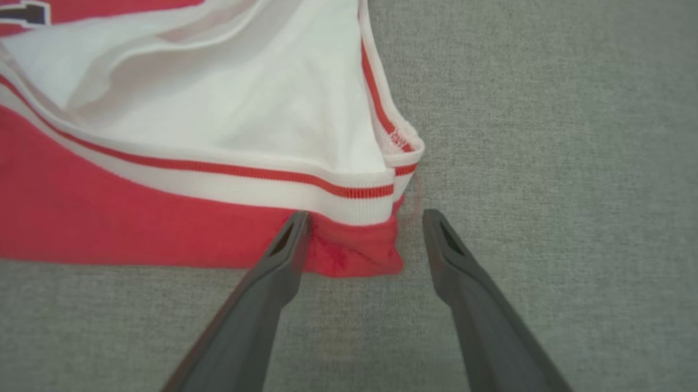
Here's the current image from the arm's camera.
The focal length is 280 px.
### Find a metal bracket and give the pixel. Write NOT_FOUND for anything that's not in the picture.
NOT_FOUND

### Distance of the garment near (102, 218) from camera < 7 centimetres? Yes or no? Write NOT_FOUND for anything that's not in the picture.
no

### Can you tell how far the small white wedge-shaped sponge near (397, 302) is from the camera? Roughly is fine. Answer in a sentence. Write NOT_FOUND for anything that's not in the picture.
NOT_FOUND

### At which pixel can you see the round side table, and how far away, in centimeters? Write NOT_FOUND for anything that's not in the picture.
NOT_FOUND

